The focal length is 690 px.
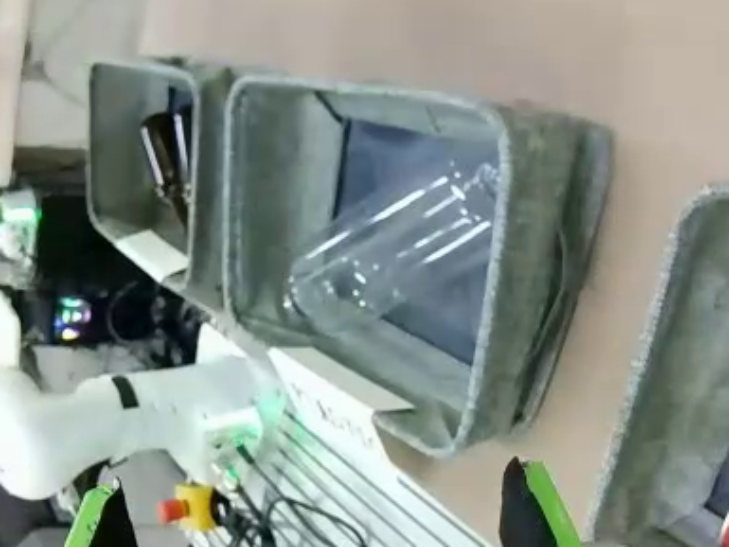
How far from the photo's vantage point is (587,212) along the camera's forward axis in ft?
1.22

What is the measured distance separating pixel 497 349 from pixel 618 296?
0.08m

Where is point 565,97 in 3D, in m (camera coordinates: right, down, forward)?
(0.121, -0.106, 0.394)

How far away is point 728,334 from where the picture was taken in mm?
292

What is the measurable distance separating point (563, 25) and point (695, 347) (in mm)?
211

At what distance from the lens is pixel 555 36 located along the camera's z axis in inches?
15.77

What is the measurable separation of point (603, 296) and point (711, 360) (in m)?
0.09

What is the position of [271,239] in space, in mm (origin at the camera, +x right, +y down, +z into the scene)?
(-75, -29, 563)

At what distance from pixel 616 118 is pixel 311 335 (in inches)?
11.39

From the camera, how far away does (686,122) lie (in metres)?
0.33

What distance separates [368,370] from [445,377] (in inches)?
2.36

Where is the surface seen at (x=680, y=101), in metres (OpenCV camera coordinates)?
(0.168, -0.093, 0.333)

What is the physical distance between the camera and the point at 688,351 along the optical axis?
11.45 inches

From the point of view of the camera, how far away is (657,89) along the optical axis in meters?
0.34

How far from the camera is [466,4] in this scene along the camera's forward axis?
45.3cm

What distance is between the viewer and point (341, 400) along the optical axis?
45.4cm

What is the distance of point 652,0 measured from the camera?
1.121ft

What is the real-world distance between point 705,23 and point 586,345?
0.19m
